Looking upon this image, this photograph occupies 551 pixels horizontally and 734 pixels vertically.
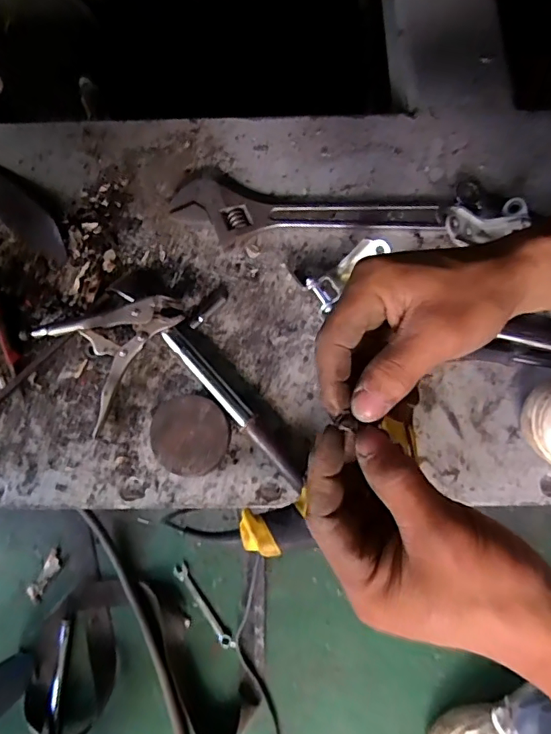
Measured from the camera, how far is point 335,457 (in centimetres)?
26.8

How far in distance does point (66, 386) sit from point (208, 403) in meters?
0.17

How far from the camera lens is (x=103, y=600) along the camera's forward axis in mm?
1038

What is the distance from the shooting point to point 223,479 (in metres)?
0.56

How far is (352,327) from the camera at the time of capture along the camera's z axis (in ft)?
0.89

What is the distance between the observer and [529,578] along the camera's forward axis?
235mm

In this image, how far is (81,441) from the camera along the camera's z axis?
22.79 inches

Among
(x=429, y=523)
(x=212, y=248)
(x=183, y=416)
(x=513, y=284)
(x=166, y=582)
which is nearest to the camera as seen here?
(x=429, y=523)

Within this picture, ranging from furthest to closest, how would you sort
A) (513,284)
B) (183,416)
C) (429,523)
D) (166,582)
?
(166,582)
(183,416)
(513,284)
(429,523)

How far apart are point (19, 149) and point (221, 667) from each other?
93.9 centimetres

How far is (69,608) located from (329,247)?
863mm

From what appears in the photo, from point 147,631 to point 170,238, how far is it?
0.77 meters

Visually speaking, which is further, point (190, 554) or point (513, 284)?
point (190, 554)

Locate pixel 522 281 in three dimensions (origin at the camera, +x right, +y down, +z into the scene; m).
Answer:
(0.133, -0.048, 0.269)

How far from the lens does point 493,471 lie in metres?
0.55

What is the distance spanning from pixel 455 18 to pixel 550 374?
0.56 metres

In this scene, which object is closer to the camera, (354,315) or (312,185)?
(354,315)

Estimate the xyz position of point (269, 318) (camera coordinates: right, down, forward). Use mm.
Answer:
(-7, -62, 597)

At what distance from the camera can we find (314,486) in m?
0.27

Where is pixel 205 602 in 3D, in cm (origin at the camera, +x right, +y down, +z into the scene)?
(-13.3, 44.1, 104.2)

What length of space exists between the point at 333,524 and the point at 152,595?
893 millimetres

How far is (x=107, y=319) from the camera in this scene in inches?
22.46

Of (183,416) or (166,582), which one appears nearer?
(183,416)
